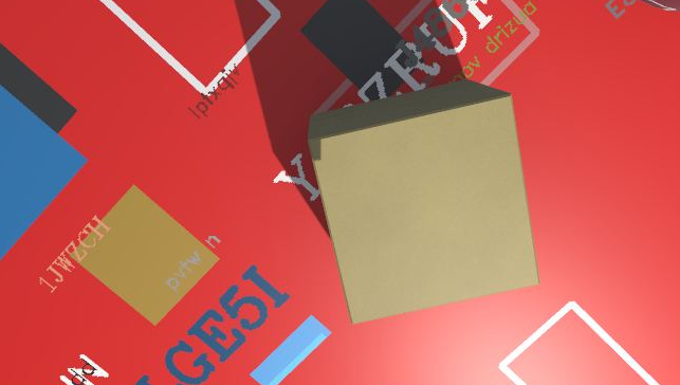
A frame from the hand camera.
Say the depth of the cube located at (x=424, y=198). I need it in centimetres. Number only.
19.8
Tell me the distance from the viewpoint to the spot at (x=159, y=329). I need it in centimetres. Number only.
27.2
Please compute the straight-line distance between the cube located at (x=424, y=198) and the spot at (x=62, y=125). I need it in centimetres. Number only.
14.4
